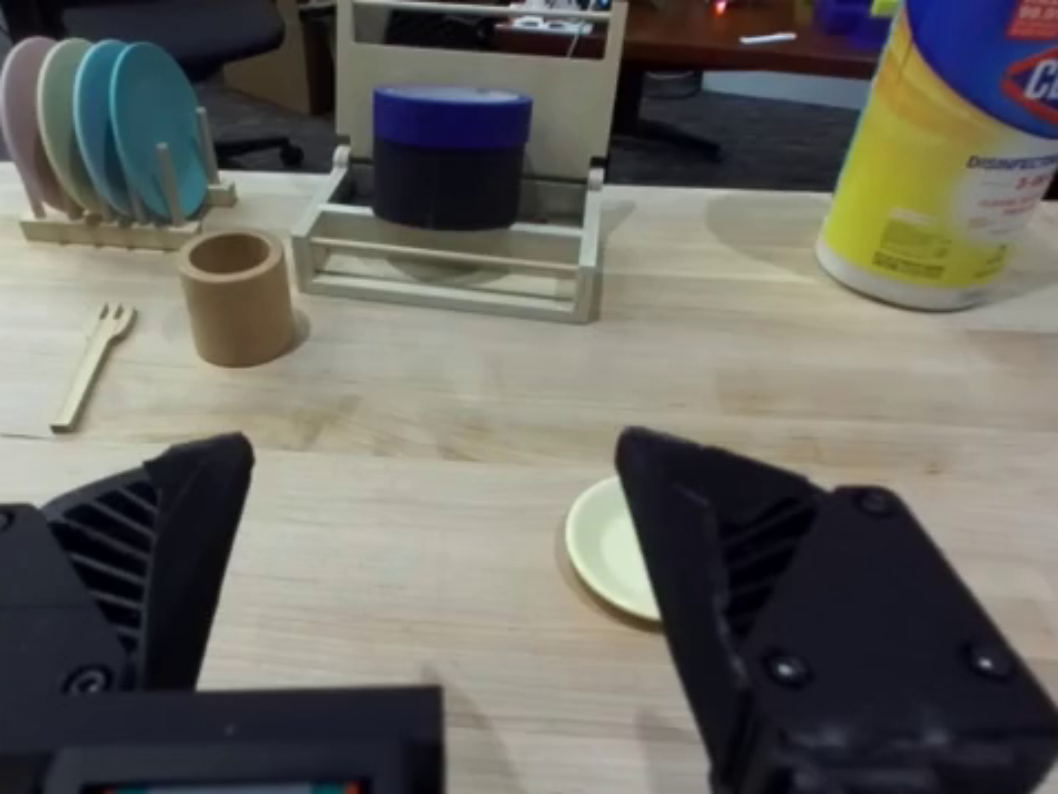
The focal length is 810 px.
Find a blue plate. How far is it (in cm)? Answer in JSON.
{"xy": [100, 58], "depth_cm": 50.0}
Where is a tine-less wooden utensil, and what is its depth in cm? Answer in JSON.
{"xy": [116, 313], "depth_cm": 49.3}
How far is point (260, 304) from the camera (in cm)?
43.9
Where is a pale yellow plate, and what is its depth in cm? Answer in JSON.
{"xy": [604, 551], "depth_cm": 35.2}
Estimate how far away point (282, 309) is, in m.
0.46
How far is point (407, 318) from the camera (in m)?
0.50
